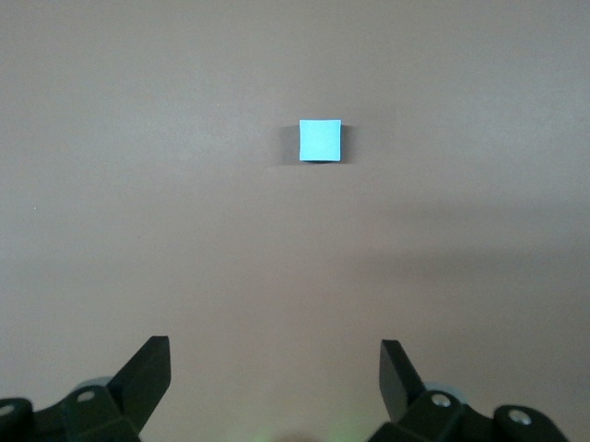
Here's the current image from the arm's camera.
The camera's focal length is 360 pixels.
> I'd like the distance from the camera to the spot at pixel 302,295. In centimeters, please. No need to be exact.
63
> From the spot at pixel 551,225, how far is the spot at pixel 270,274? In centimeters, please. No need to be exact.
48
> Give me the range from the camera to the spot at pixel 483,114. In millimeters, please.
566
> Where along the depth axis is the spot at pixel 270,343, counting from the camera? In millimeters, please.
651
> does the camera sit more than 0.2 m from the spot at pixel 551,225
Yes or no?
Yes
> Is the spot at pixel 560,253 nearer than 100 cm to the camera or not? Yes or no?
Yes
